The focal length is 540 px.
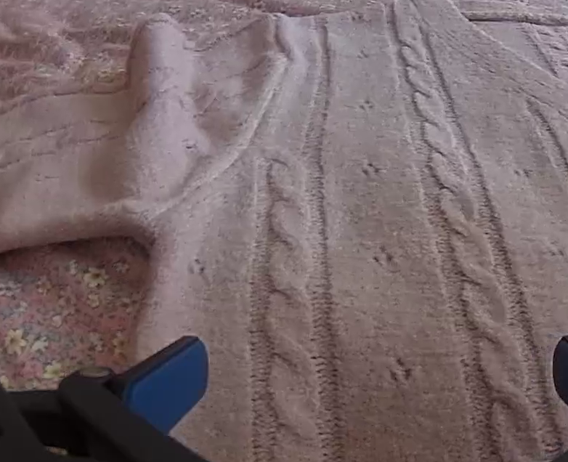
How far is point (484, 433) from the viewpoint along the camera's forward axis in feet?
0.503

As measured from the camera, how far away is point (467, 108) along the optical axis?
0.880 ft

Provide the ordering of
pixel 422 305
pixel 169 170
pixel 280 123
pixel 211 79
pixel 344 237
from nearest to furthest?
pixel 422 305 → pixel 344 237 → pixel 169 170 → pixel 280 123 → pixel 211 79

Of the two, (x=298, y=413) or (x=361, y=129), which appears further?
(x=361, y=129)

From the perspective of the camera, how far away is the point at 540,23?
0.333 metres

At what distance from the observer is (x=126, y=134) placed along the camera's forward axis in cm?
25.2

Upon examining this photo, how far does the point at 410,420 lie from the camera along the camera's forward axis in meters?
0.160

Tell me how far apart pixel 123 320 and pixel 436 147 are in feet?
0.524

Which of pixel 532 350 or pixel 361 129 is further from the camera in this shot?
pixel 361 129

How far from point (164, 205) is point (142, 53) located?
11.5 cm

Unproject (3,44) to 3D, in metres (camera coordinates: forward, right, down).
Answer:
(0.413, -0.255, -0.158)

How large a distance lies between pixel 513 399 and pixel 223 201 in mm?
141

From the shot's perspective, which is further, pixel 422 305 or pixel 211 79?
pixel 211 79

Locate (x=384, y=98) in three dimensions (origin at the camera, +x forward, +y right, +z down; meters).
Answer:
(0.278, 0.053, -0.071)

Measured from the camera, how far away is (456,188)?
0.224 metres

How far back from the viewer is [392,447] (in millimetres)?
155

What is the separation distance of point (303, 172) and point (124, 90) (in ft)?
0.484

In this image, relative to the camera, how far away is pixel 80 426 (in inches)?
3.37

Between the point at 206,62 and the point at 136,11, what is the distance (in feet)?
0.487

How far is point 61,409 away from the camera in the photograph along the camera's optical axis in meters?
0.090

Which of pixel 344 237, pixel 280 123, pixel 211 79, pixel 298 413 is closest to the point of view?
pixel 298 413

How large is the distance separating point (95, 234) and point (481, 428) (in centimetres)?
16.3

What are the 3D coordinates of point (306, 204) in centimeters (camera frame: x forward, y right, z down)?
(22.8, 0.9, -1.1)
